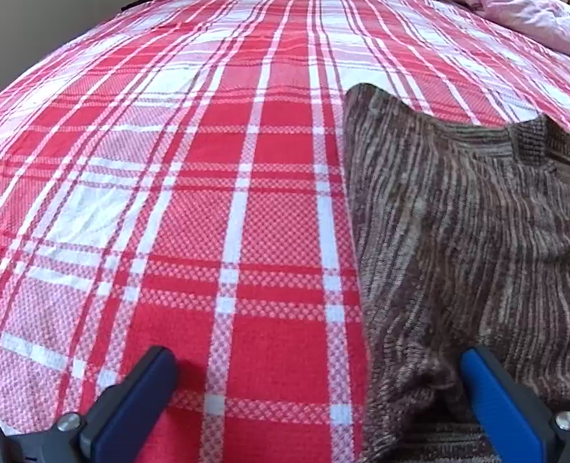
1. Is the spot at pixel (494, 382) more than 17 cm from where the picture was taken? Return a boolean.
false
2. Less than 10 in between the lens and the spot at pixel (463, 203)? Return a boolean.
true
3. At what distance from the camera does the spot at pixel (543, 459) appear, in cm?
approximately 4.4 cm
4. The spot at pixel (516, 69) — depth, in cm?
approximately 40.1 cm
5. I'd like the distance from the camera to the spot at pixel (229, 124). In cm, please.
approximately 21.5 cm
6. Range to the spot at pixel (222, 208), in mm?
approximately 162 mm
